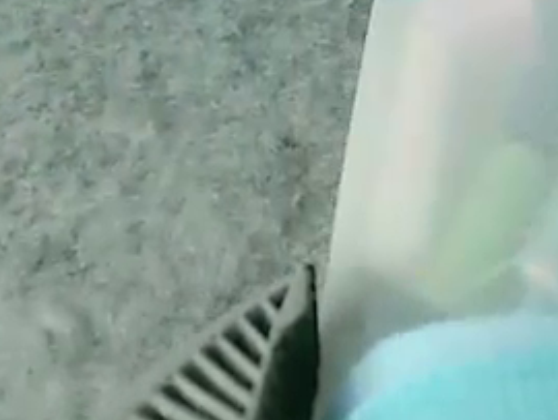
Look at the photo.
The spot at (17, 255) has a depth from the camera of 22.1 cm.
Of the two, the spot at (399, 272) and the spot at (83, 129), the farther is the spot at (83, 129).
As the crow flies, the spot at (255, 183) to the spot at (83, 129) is 4.7 cm.
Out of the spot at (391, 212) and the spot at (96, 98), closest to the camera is the spot at (391, 212).
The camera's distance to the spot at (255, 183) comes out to 21.0 cm.
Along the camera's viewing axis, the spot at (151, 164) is 22.0 cm out.
